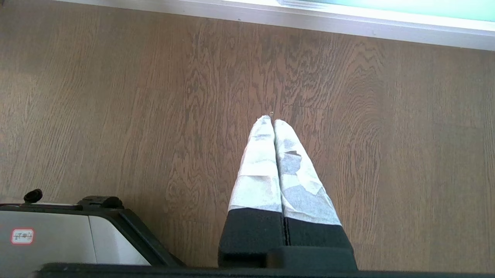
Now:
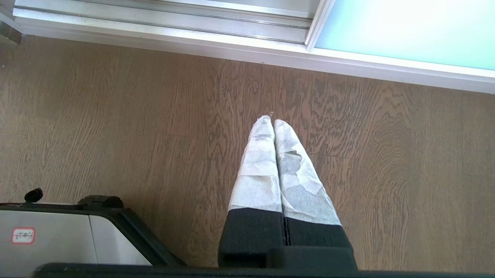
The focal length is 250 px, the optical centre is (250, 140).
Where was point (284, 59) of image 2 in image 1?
[259, 14]
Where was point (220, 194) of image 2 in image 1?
[198, 143]
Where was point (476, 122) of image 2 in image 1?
[445, 74]
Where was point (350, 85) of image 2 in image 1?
[324, 40]
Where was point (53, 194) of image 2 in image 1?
[37, 146]
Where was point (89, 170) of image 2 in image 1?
[72, 123]
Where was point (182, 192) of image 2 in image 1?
[161, 142]
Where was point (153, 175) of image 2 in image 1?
[133, 127]
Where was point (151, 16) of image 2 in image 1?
out of view
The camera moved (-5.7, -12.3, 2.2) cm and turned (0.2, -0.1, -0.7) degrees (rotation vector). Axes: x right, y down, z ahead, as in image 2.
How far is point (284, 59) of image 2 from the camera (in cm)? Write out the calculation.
In image 1: (259, 14)
Lens distortion: small
Without the rotation = (259, 14) rotated by (-0.2, 0.1, 0.7) degrees = (261, 15)
Parallax in y = 15 - 59 = -44 px
Pixels from centre = 15 - 140 = -125 px
Depth = (focal length × move down - pixels from centre × move ahead) / parallax = (250 × (-12.3) - (-125) × 2.2) / (-44) = (-3075 - (-275)) / (-44) = -2800 / (-44) = 63.6 cm
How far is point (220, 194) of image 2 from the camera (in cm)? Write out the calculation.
In image 1: (198, 143)
Lens distortion: small
Without the rotation = (198, 143) rotated by (-0.2, 0.1, 0.7) degrees = (198, 143)
Parallax in y = 143 - 194 = -51 px
Pixels from centre = 143 - 140 = 3 px
Depth = (focal length × move down - pixels from centre × move ahead) / parallax = (250 × (-12.3) - 3 × 2.2) / (-51) = (-3075 - 6.6) / (-51) = -3081.6 / (-51) = 60.4 cm
